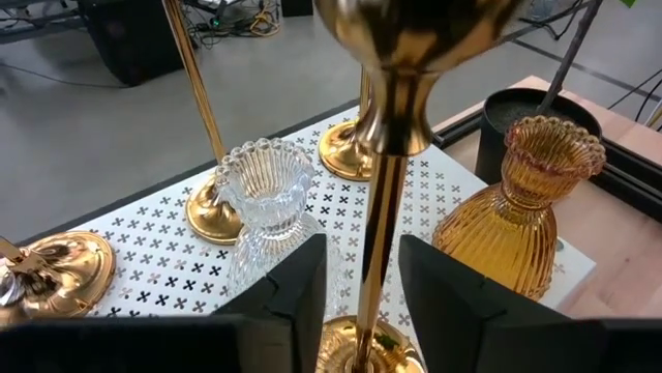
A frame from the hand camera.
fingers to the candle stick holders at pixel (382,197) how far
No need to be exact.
4 cm
